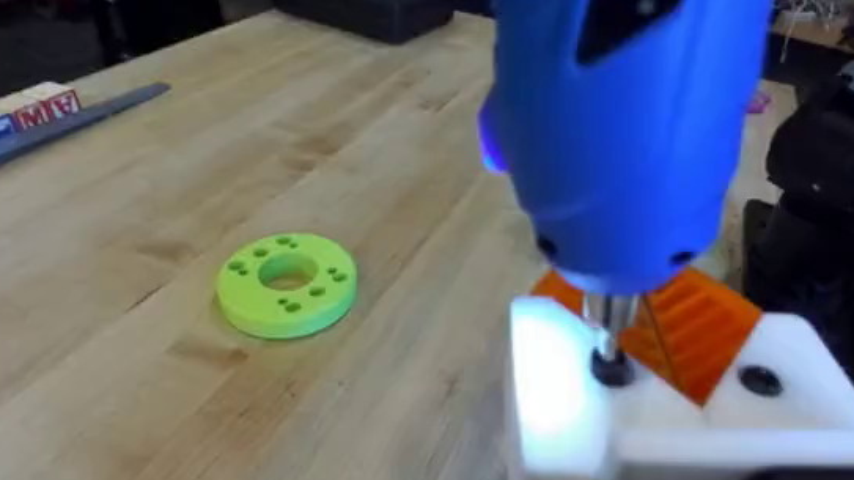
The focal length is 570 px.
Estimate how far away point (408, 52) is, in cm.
79.7
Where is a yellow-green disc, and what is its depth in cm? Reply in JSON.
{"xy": [288, 276], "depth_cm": 40.3}
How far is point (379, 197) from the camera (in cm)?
50.3
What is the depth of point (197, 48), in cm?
73.5
